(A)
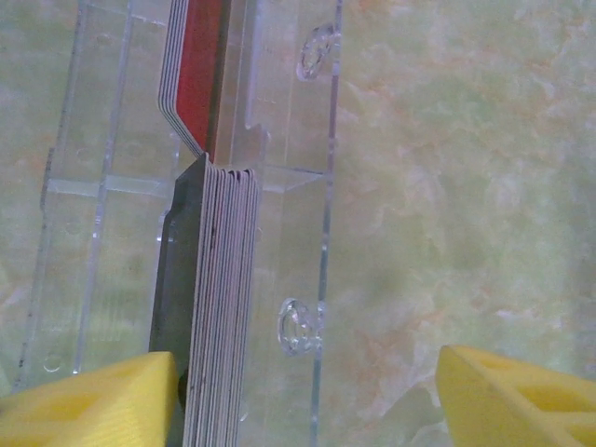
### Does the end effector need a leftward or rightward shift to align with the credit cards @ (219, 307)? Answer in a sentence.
Relative to the gripper, the credit cards @ (219, 307) are on the left.

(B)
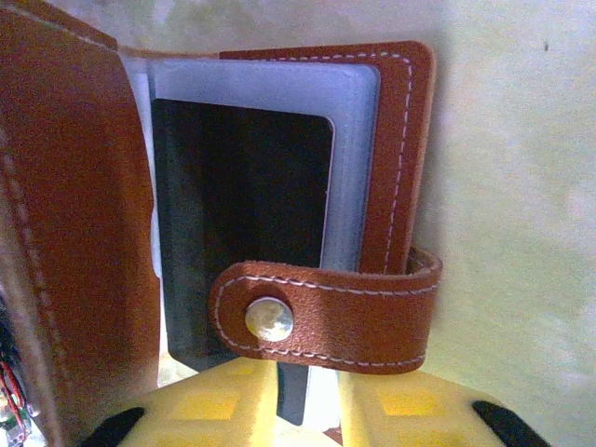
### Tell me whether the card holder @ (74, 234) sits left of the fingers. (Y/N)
Y.

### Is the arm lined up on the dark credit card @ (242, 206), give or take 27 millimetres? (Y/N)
N.

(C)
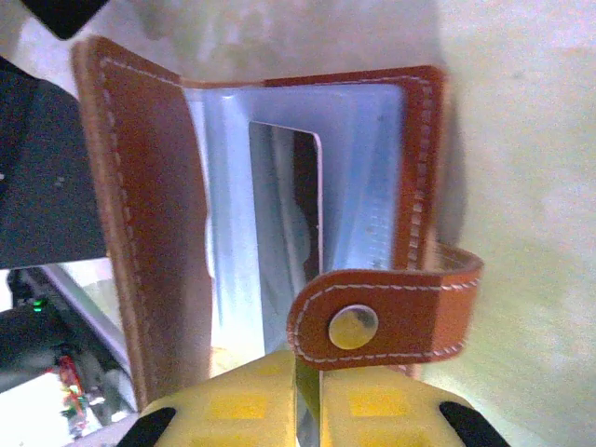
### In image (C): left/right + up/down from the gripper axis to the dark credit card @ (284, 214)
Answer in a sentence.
In its own frame, the gripper should go toward the dark credit card @ (284, 214) by 7 millimetres left and 27 millimetres up.

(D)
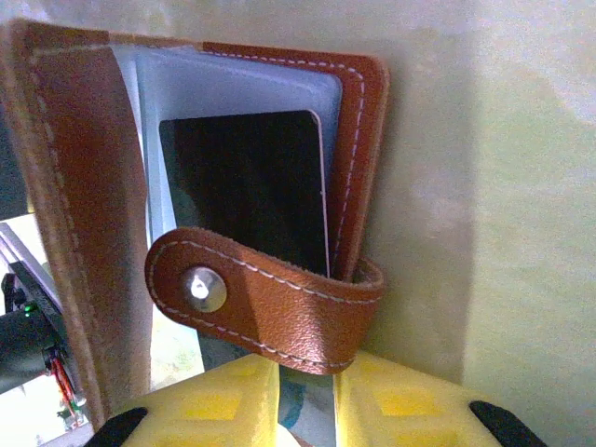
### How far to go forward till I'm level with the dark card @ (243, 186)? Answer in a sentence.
For the fingertips to be even with the dark card @ (243, 186), the arm must advance 11 millimetres.

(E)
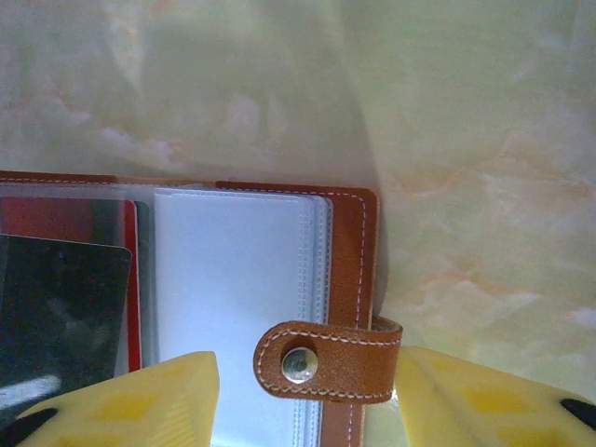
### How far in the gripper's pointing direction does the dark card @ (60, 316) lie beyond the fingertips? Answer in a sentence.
Looking down the gripper's axis, the fingertips are behind the dark card @ (60, 316) by 29 millimetres.

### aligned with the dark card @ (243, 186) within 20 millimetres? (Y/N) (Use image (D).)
N.

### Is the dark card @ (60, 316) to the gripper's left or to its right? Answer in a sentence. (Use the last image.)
The lateral correction needed for the dark card @ (60, 316) is to the left.

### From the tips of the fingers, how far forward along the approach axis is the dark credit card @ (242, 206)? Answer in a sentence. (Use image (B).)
The fingertips would come level with the dark credit card @ (242, 206) after a forward move of 11 millimetres.

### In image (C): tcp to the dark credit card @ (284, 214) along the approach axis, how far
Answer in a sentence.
The approach depth from the fingertips to the dark credit card @ (284, 214) is about 35 millimetres.

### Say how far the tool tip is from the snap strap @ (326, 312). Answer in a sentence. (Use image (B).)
The separation between the fingertips and the snap strap @ (326, 312) measures 33 millimetres.

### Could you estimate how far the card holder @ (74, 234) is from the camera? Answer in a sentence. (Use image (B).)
Looking through the camera, the card holder @ (74, 234) is about 62 millimetres away.

